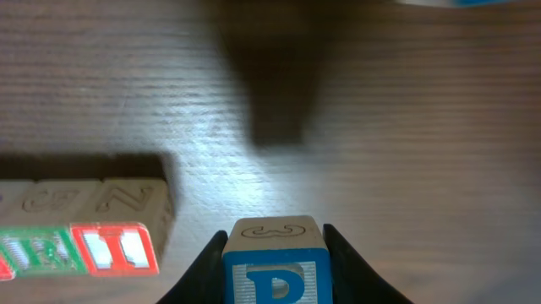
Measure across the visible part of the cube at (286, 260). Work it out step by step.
Actual span ≈ 2.8 cm
Edge pixels: (223, 260), (329, 260)
Apparent span = 329 − 223 = 106 px
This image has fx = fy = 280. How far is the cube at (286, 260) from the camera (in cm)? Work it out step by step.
Depth = focal length × actual span ÷ apparent span = 280 × 2.8 ÷ 106 = 7.4 cm
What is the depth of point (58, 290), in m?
0.17
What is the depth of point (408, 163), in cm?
13.3
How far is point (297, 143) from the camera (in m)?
0.12
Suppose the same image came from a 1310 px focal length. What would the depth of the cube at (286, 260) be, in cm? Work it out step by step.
Depth = focal length × actual span ÷ apparent span = 1310 × 2.8 ÷ 106 = 34.6 cm
